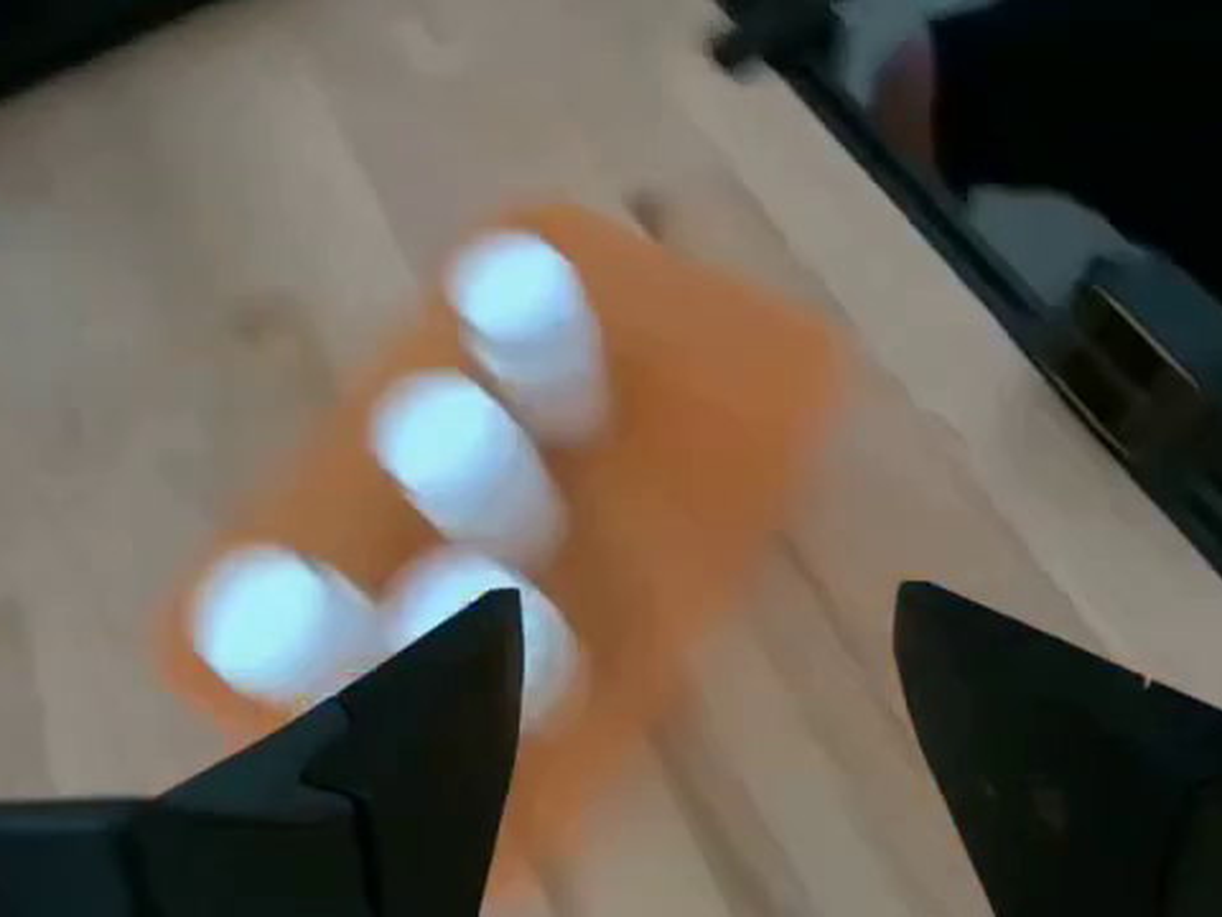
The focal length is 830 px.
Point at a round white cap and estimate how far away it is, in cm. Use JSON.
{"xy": [278, 607], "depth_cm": 21.2}
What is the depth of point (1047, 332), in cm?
27.5
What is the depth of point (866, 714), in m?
0.247
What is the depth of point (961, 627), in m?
0.089
